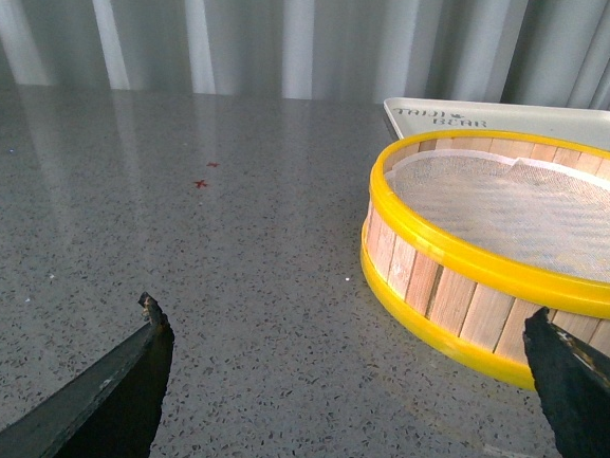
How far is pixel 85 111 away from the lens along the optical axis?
602mm

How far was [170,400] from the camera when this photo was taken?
0.201m

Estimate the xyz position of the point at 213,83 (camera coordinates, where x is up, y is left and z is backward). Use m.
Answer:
(0.241, 0.152, -0.703)

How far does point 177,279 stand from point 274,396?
114 millimetres

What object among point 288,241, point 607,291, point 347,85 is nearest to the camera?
point 607,291

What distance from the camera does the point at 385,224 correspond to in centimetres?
25.0

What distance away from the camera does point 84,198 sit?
374 mm

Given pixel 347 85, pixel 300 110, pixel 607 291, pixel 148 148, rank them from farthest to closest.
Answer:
pixel 347 85 → pixel 300 110 → pixel 148 148 → pixel 607 291

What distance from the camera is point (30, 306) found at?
0.832ft

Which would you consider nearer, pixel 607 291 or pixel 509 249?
pixel 607 291

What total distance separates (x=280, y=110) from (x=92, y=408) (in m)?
0.622

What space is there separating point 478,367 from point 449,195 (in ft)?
0.516

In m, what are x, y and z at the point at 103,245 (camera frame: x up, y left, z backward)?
(-0.013, 0.150, -0.312)

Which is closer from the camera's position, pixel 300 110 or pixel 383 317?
pixel 383 317

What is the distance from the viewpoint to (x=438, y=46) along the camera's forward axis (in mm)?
684

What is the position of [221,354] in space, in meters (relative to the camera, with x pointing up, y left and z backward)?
(-0.068, 0.045, -0.227)

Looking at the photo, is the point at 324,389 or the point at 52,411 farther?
the point at 324,389

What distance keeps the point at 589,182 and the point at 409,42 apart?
15.94 inches

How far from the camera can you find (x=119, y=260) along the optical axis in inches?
11.67

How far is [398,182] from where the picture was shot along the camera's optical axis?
32.6cm

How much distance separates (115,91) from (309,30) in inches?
13.06

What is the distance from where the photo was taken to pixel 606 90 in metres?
0.698

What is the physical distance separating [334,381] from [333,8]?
593 mm
